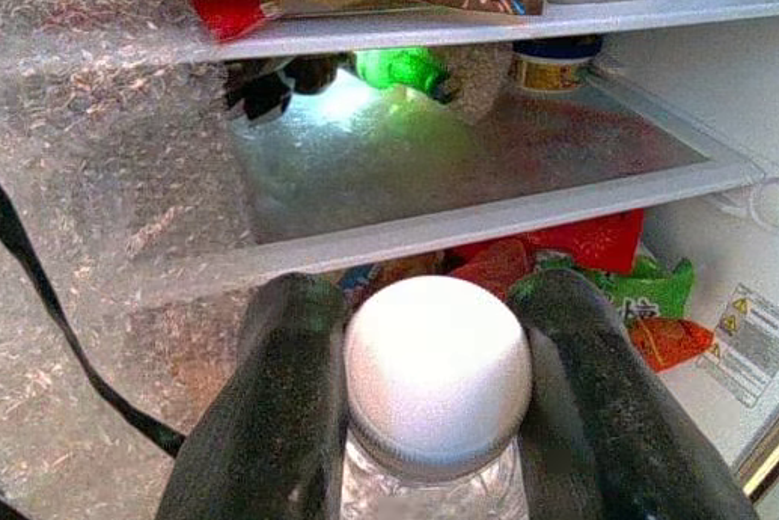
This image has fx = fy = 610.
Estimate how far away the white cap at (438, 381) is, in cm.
8.7
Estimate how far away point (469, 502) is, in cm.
9.8
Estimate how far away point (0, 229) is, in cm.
19.0
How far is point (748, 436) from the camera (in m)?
0.610
